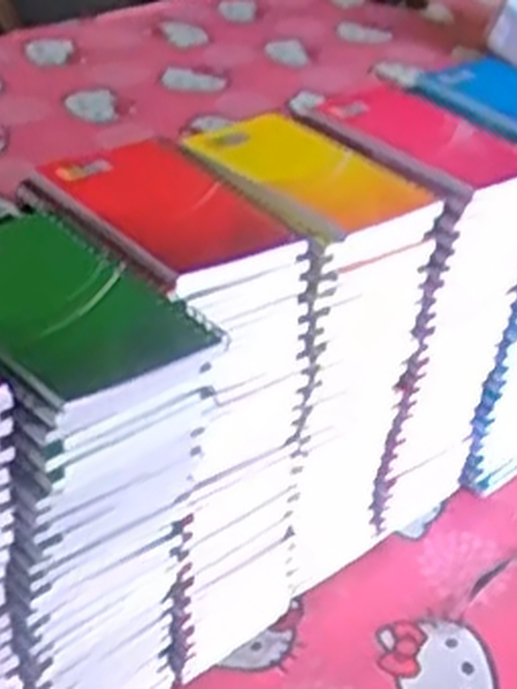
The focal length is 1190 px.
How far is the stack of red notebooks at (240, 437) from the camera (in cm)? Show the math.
Edge pixels: (133, 143), (274, 623)
Physical span ≈ 27.9 cm
Apparent span = √((274 − 133)² + (623 − 143)²) = 500 px
Distance = focal length × physical span ÷ apparent span = 1190 × 27.9 ÷ 500 = 66.4 cm
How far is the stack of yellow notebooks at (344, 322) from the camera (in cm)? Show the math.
Edge pixels: (260, 113), (371, 546)
Physical span ≈ 27.4 cm
Apparent span = √((371 − 260)² + (546 − 113)²) = 447 px
Distance = focal length × physical span ÷ apparent span = 1190 × 27.4 ÷ 447 = 72.9 cm
